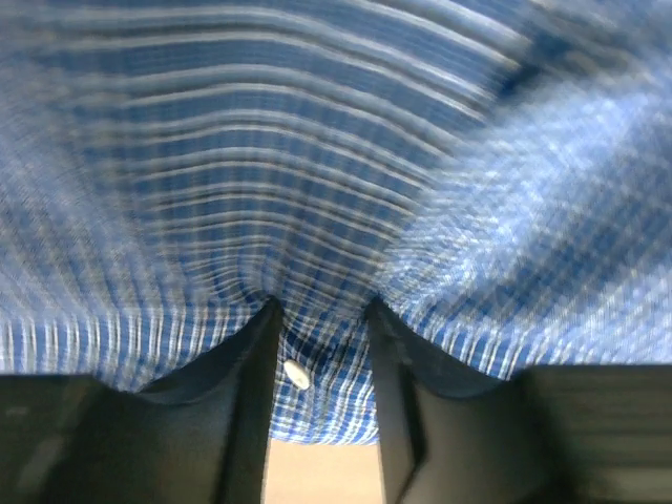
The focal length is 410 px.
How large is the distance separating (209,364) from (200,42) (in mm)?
77

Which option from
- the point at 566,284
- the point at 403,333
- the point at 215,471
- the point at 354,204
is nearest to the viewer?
the point at 215,471

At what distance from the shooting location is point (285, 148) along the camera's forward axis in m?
0.118

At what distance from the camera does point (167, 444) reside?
0.051 m

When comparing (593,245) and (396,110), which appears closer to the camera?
(396,110)

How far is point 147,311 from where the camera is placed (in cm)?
15.0

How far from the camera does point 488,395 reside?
0.139 ft

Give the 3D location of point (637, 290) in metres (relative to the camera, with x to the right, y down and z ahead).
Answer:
(0.110, 0.013, 0.149)

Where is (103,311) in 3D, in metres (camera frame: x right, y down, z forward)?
(-0.085, 0.021, 0.149)

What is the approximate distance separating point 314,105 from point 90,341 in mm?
122

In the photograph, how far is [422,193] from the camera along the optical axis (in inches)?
5.04

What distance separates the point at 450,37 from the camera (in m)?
0.102

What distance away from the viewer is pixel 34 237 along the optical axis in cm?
13.2

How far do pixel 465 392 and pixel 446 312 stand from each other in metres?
0.095

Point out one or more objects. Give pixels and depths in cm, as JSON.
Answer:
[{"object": "blue shirt", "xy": [315, 159], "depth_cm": 12.0}, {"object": "white button", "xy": [296, 374], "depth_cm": 15.8}]

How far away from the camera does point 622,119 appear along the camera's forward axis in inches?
4.56

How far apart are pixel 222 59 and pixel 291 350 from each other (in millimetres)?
102
